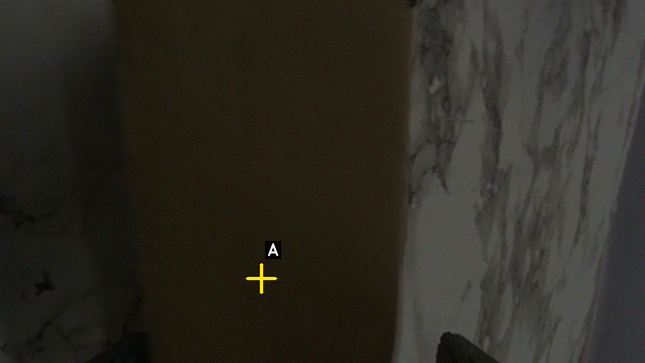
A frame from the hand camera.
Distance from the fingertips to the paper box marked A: 3.1 cm.
